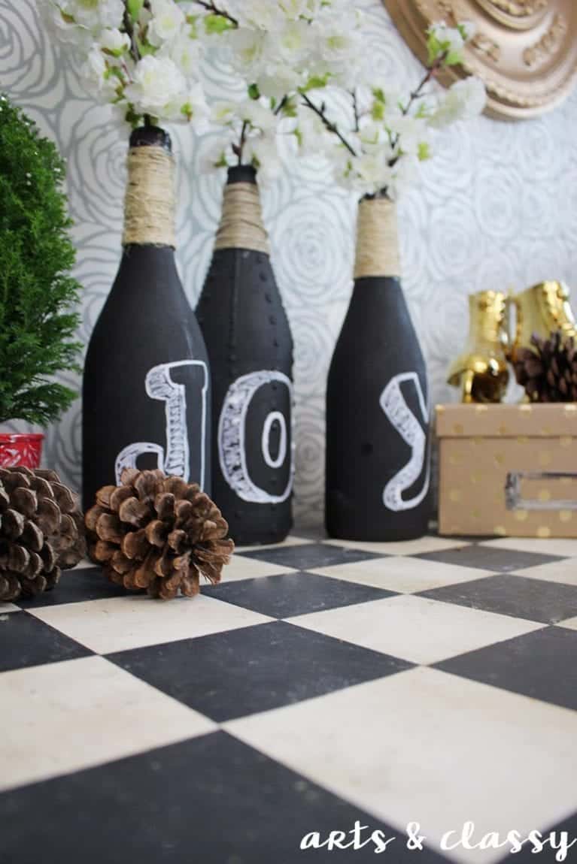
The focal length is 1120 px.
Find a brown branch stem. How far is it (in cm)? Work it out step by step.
Location: (328, 122)
Edges: (301, 93), (356, 155)
Span in the image = √((356 - 301)² + (155 - 93)²) = 83 px
Actual span ≈ 6.7 cm
Depth = focal length × actual span / span in the image = 1120 × 6.7 / 83 = 90.4 cm
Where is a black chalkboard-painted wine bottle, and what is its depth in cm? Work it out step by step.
Location: (147, 344)
Edges: (144, 466), (152, 126)
Span in the image = √((152 - 144)² + (466 - 126)²) = 340 px
Actual span ≈ 24.5 cm
Depth = focal length × actual span / span in the image = 1120 × 24.5 / 340 = 80.7 cm
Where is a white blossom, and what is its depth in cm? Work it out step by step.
Location: (157, 87)
Edges: (143, 57), (172, 119)
Span in the image = √((172 - 143)² + (119 - 57)²) = 68 px
Actual span ≈ 4.7 cm
Depth = focal length × actual span / span in the image = 1120 × 4.7 / 68 = 77.4 cm
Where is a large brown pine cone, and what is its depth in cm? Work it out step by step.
Location: (159, 534)
Edges: (89, 510), (228, 560)
Span in the image = √((228 - 89)² + (560 - 510)²) = 148 px
Actual span ≈ 9.2 cm
Depth = focal length × actual span / span in the image = 1120 × 9.2 / 148 = 69.6 cm
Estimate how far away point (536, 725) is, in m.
0.53
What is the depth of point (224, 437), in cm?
87.5
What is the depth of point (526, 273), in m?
1.32
